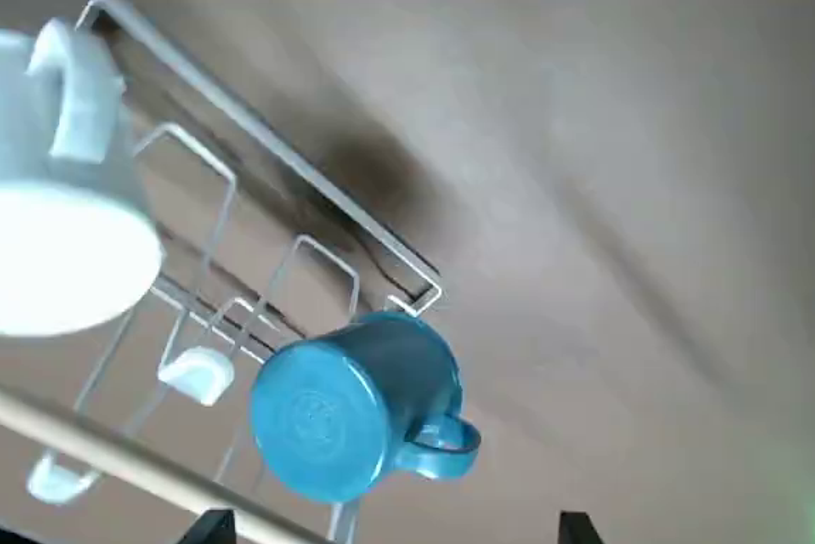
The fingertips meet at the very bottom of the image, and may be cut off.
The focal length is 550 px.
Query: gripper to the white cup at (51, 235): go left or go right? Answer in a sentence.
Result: To grasp the white cup at (51, 235), the jaws have to slide left.
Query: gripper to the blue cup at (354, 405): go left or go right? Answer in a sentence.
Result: To grasp the blue cup at (354, 405), the jaws have to slide left.
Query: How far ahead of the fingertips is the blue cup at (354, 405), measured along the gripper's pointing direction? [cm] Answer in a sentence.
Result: Moving straight along its axis, the tool tip reaches the level of the blue cup at (354, 405) after 4.6cm.
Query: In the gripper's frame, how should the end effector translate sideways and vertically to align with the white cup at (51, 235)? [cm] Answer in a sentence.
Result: In the gripper's frame, pointing the fingers straight at the white cup at (51, 235) calls for a shift of 9.8cm to the left and 8.0cm up.
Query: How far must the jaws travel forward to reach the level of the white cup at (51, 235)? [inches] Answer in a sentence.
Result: Depth-wise, along the approach, the white cup at (51, 235) lies in front of the fingers by 0.2in.
